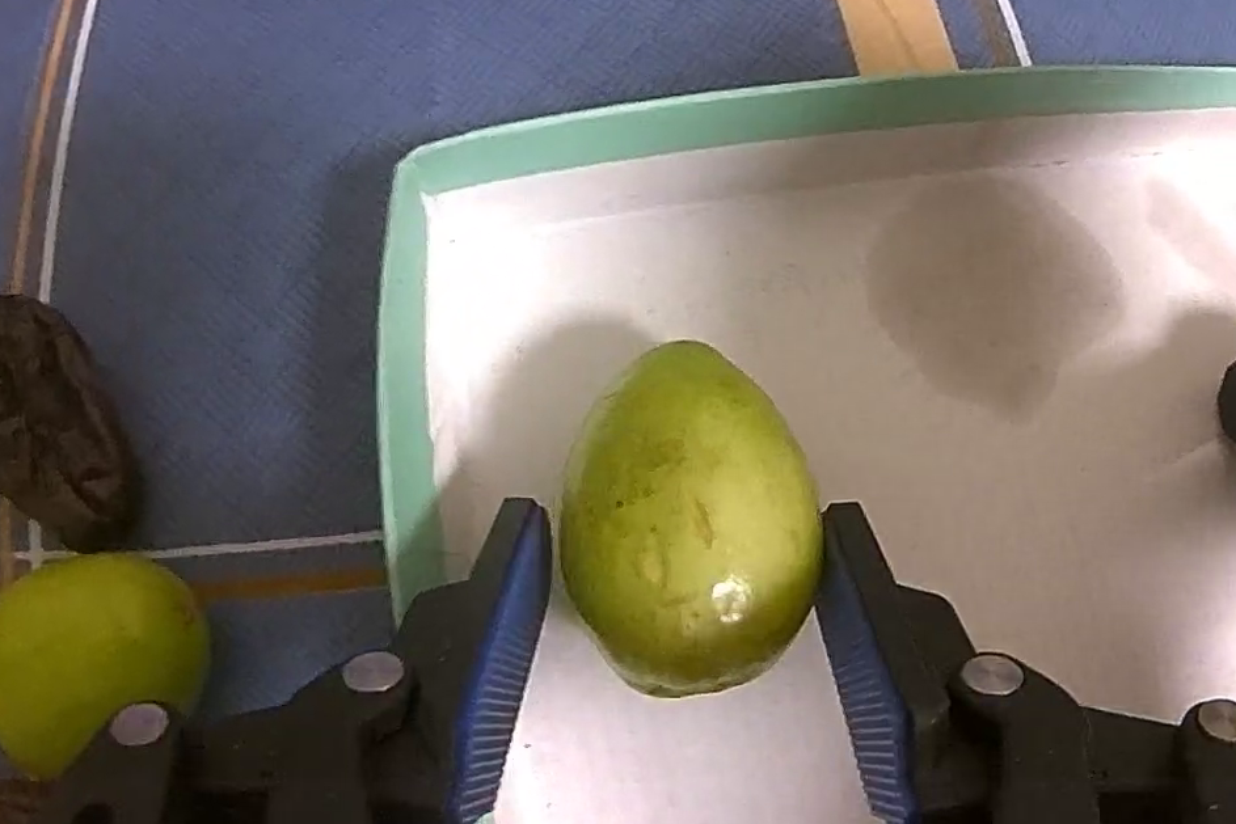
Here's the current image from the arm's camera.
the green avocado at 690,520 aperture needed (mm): 39
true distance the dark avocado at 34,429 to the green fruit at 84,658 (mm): 47
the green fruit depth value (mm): 93
